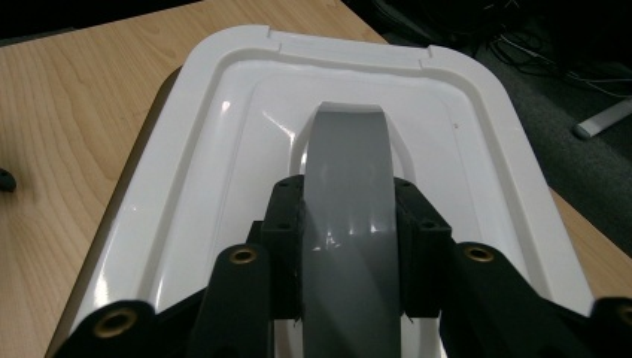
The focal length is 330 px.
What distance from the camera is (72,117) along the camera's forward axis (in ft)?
0.99

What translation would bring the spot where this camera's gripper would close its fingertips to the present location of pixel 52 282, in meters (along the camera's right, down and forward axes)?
(-0.194, 0.066, 0.114)

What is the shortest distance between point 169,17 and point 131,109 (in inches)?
6.00

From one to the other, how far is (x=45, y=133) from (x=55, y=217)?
90 millimetres

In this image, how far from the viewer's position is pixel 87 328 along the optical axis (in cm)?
5.1

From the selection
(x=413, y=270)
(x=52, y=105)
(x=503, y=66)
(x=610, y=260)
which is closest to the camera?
(x=413, y=270)

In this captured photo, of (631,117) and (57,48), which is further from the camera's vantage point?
(631,117)

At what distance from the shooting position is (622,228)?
1.07m

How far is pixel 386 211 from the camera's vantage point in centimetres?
8.7

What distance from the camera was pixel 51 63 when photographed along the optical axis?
0.33 meters

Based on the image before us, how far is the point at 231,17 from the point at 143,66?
0.426 feet

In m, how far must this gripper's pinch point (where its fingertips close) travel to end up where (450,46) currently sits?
1.64

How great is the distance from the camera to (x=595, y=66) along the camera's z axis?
60.40 inches

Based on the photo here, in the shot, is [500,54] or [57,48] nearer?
[57,48]

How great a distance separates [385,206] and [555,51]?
1.82m

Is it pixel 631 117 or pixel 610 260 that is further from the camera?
pixel 631 117

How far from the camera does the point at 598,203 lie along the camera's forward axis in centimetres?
112.0

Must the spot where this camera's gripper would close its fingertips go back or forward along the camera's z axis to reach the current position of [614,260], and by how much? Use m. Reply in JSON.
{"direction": "forward", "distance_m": 0.174}

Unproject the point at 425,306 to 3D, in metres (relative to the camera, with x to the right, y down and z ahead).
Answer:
(0.026, 0.031, 0.078)

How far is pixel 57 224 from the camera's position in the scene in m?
0.25

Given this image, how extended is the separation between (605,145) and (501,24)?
0.69 m

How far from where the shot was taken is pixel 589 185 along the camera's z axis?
1.16 metres

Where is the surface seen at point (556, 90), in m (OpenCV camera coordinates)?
(1.070, -0.394, 1.425)

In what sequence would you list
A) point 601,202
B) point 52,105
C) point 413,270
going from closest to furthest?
point 413,270 → point 52,105 → point 601,202

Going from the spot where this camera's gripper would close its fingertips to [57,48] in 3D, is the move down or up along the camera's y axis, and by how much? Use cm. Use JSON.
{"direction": "up", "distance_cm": 14.7}

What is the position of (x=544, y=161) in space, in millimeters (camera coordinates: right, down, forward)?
(853, -64, 1196)

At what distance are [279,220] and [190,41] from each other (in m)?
0.37
